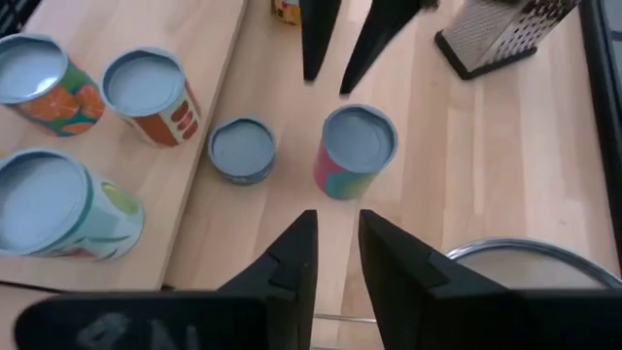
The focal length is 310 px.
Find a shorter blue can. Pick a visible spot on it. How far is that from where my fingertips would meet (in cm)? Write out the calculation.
Where the fingertips would meet: pixel (340, 228), depth ≈ 10.9 cm
Shorter blue can: pixel (243, 149), depth ≈ 31.6 cm
Ahead = object depth - fingertip depth = 31.6 - 10.9 = 20.7 cm
Right of the fingertips ≈ -7.7 cm
Down from the fingertips ≈ -4.4 cm
Distance = sqrt(ahead^2 + right^2 + down^2) = sqrt(20.7^2 + (-7.7)^2 + (-4.4)^2) = 22.5 cm
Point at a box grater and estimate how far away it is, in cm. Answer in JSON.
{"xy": [498, 31], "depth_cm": 34.3}
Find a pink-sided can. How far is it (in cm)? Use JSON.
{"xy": [355, 151], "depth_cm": 23.2}
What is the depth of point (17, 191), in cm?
19.1
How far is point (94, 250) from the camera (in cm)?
21.8
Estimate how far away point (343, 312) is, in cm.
29.5
